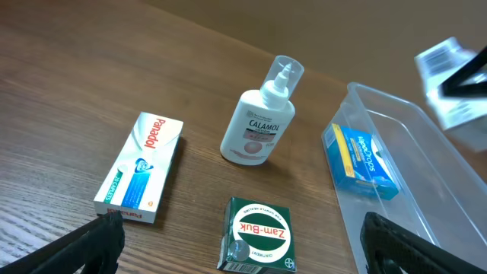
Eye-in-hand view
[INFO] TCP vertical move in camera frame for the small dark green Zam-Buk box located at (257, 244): Down.
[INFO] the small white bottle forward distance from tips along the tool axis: 16.6 cm.
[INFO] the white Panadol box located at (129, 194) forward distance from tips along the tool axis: 9.9 cm.
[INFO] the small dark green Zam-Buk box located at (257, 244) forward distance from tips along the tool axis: 8.3 cm.
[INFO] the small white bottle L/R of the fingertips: Right.
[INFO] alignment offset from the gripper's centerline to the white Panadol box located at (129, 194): Left 9.9 cm and down 6.6 cm.
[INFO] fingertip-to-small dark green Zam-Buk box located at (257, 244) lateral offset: Right 1.3 cm.
